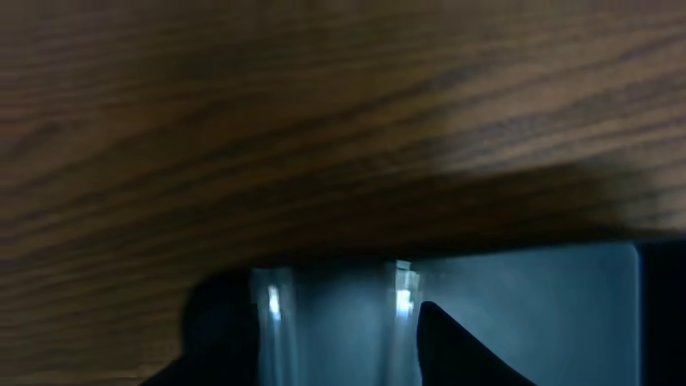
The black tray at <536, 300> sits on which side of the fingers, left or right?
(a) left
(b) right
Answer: b
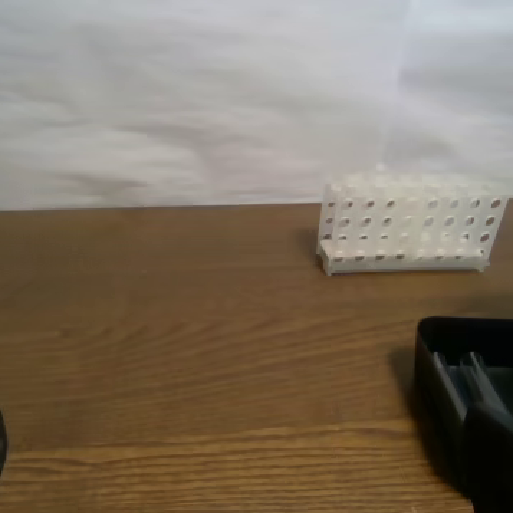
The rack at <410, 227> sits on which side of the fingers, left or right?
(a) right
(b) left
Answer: a
